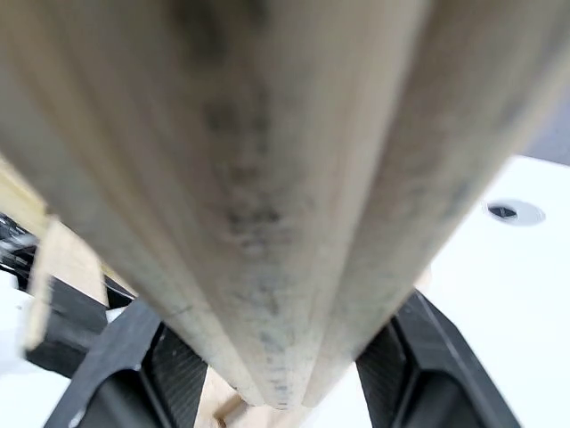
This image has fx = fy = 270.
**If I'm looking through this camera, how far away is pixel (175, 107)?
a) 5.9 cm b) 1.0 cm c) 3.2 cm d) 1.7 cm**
c) 3.2 cm

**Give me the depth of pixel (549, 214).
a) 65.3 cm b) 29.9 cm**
b) 29.9 cm

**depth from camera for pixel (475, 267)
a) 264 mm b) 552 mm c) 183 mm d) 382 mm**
a) 264 mm

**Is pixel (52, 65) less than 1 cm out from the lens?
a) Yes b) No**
b) No

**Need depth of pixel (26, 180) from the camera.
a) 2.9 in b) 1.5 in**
b) 1.5 in

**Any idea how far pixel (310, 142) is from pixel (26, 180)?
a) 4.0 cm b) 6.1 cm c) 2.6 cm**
a) 4.0 cm

